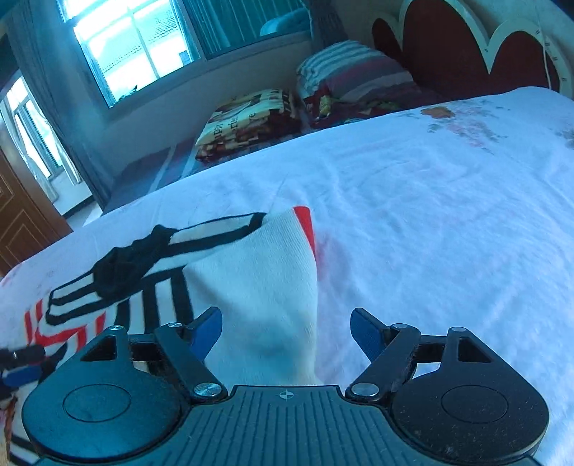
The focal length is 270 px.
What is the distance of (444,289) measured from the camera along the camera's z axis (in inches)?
7.03

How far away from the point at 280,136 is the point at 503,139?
37.84 inches

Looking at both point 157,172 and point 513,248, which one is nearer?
point 513,248

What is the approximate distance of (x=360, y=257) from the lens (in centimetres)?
22.7

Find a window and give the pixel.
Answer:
(136,47)

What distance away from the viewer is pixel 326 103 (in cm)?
106.8

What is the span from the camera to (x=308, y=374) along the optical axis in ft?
0.523

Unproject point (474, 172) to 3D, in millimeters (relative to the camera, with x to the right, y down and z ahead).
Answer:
(221, -87, 252)

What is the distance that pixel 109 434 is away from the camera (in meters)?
0.035

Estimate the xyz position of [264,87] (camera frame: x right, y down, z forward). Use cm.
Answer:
(-14.7, -103.2, 152.5)

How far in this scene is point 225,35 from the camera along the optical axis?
1.689 meters

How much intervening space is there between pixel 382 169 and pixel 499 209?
0.486 feet

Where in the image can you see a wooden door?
[21, 222]

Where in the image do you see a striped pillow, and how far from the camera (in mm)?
[352,72], 995 mm

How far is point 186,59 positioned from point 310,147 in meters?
1.865

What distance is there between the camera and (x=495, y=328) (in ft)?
0.465

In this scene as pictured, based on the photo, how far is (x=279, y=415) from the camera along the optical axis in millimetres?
49

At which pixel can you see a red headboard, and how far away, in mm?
(466, 50), 692 mm

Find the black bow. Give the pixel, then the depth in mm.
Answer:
(121, 269), 306 mm

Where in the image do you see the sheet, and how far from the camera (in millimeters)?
[448, 214], 225 millimeters

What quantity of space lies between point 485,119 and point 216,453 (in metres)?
0.521

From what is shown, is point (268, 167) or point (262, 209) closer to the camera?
point (262, 209)

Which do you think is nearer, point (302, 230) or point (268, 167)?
point (302, 230)
